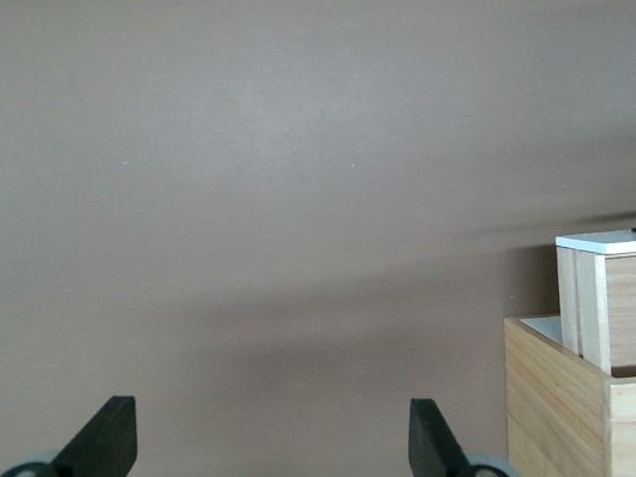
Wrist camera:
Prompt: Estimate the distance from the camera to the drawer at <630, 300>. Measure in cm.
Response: 46.3

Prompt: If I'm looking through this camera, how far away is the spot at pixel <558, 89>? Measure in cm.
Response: 55.9

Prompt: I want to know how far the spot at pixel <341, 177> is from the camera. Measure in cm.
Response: 56.2

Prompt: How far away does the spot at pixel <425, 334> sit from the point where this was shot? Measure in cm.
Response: 59.0

